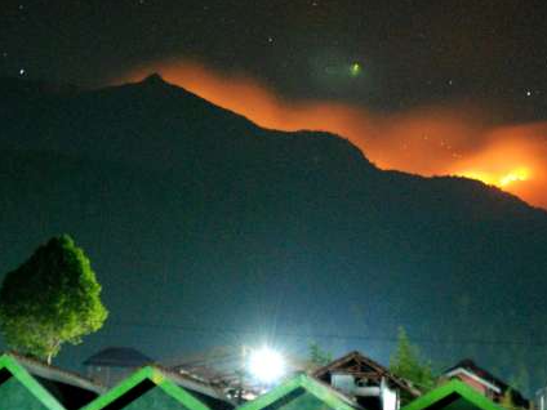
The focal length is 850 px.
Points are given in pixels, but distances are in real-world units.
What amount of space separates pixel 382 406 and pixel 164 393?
76.0 ft

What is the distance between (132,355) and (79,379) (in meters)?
58.7

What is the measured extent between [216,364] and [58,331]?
33.0 feet

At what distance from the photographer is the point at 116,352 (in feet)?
244

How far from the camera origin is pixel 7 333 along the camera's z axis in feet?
169

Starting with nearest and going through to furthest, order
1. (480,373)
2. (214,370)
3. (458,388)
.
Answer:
(458,388) → (214,370) → (480,373)

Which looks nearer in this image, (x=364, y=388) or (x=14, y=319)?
(x=364, y=388)

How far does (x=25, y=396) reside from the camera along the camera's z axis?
1705cm

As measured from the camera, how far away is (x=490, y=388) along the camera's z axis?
6151 cm

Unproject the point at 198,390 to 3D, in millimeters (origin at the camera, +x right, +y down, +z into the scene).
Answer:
(-1599, 3924, 18014)

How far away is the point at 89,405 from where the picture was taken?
16.3 metres

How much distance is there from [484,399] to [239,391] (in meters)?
22.5

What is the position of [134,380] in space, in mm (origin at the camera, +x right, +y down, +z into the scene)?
(-2679, 3404, 16370)

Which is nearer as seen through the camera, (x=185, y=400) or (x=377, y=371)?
(x=185, y=400)

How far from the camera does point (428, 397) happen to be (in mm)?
15403

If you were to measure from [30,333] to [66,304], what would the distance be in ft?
9.04

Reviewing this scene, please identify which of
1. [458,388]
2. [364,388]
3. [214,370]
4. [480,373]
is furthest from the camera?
[480,373]

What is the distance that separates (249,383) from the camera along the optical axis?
1797 inches

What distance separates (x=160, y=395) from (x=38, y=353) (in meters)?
36.1

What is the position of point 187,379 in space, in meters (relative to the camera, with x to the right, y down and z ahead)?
(-1.80, 3.67, 17.83)

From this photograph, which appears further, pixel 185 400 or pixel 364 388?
pixel 364 388

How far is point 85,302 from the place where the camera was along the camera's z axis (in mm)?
52654

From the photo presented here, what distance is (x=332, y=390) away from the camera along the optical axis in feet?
54.2
